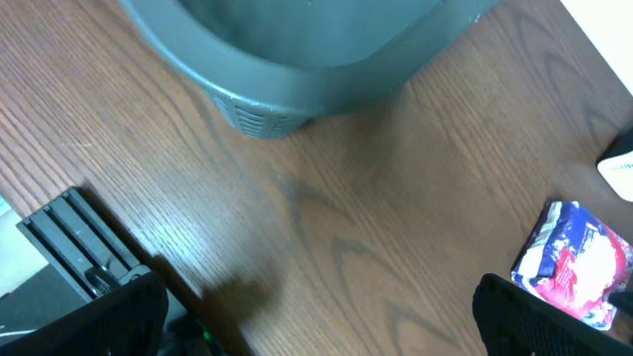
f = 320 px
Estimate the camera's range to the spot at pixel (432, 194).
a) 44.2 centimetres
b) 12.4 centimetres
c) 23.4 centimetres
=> a) 44.2 centimetres
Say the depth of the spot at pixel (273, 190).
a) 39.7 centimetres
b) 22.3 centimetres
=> a) 39.7 centimetres
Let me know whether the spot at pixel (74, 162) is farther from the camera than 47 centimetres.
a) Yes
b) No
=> b) No
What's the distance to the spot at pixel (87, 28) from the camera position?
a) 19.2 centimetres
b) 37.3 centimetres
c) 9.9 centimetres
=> b) 37.3 centimetres
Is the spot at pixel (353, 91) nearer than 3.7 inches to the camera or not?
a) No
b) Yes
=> a) No
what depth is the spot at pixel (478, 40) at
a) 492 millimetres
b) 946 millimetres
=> a) 492 millimetres
